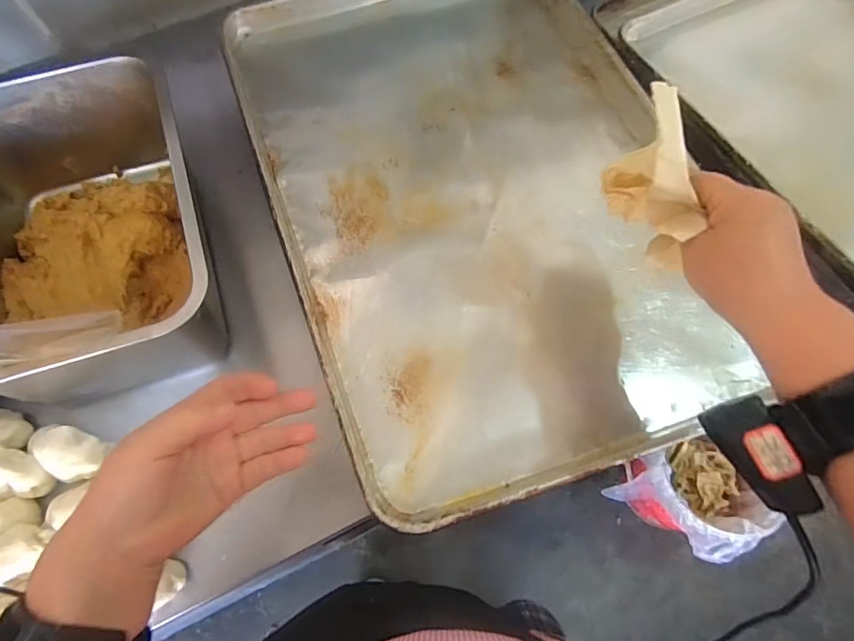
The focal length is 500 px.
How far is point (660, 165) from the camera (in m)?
0.328
